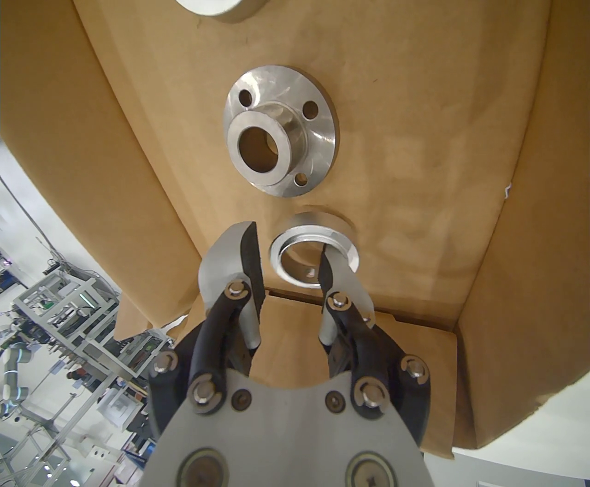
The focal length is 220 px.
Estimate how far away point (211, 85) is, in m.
0.102
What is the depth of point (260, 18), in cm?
7.8
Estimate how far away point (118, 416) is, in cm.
297.3
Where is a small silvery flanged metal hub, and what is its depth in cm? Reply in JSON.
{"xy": [279, 127], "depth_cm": 8.0}
